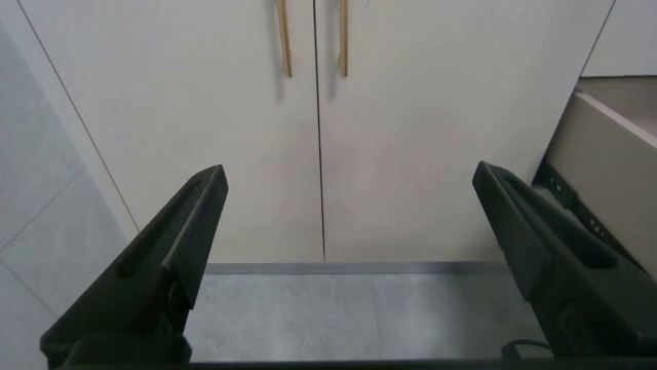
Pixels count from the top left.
1. depth from camera for the spot at pixel (x=518, y=76)
Measure in cm. Answer in JSON.
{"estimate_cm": 46.8}
2. depth from camera for the cabinet doors at (x=411, y=122)
Measure in cm. Answer in JSON.
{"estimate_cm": 51.6}
3. depth from camera for the spot at pixel (x=448, y=63)
Measure in cm. Answer in JSON.
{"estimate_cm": 45.7}
4. depth from camera for the spot at pixel (x=205, y=328)
Measure in cm. Answer in JSON.
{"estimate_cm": 74.6}
5. depth from camera for the spot at pixel (x=505, y=29)
Measure in cm. Answer in JSON.
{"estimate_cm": 42.9}
6. depth from camera for the spot at pixel (x=511, y=50)
Measure in cm. Answer in JSON.
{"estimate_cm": 44.6}
7. How far away does the spot at pixel (x=72, y=209) sit from the point where this was shot? Measure in cm. Answer in JSON.
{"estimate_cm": 54.1}
8. Estimate the camera's range to the spot at pixel (x=111, y=215). Measure in cm. Answer in JSON.
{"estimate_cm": 63.2}
